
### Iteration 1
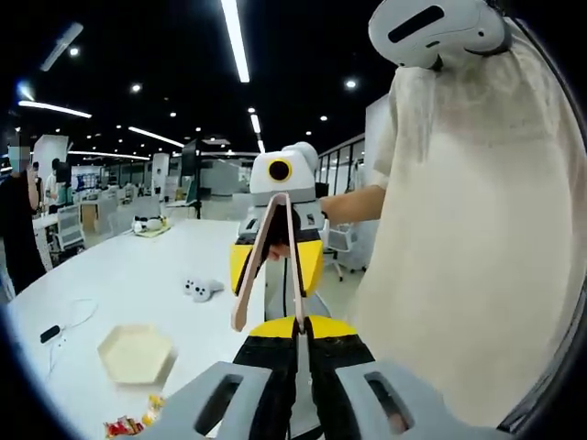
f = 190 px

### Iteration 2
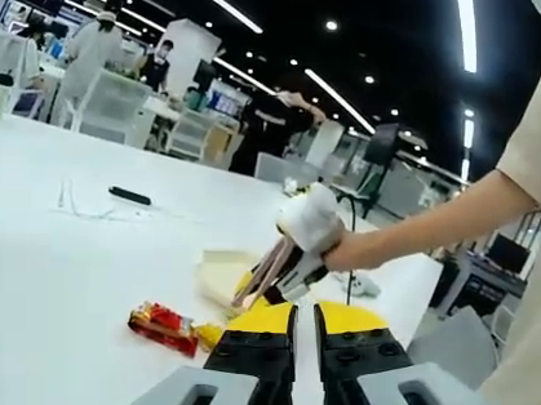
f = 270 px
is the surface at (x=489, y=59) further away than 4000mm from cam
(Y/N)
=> N
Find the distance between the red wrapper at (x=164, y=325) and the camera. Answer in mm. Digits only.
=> 302
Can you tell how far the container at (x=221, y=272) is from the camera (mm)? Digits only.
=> 542
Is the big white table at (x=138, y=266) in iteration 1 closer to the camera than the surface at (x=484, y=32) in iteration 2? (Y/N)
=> Y
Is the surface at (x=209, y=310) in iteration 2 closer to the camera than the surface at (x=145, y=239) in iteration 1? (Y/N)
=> Y
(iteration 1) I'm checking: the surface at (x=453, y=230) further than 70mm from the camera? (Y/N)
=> Y
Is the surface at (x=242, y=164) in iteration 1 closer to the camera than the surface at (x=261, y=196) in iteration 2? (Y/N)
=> N
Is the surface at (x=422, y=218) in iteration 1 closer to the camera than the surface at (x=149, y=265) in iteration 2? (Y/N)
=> Y
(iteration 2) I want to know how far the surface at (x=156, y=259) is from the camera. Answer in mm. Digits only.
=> 480
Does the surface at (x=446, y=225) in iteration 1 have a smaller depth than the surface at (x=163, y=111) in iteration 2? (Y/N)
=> Y
